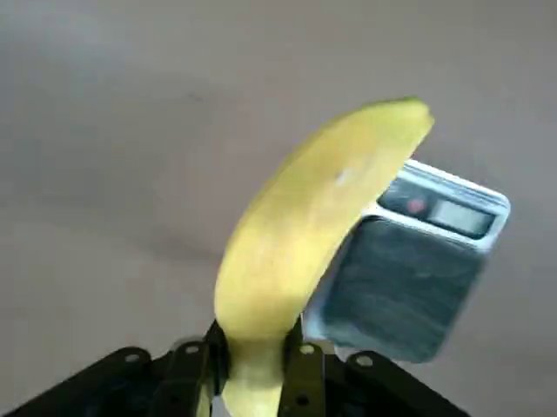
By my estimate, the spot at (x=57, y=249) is 31 cm from the camera.
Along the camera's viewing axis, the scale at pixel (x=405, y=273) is 34 cm out.
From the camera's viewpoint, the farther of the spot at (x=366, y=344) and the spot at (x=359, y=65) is the spot at (x=366, y=344).
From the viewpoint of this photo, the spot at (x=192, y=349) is 11 cm away.
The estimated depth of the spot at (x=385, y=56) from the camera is 30 cm.
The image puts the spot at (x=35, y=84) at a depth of 27 cm.
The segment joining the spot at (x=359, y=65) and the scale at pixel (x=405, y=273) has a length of 20 cm.
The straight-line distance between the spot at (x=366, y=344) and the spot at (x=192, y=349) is 29 cm.
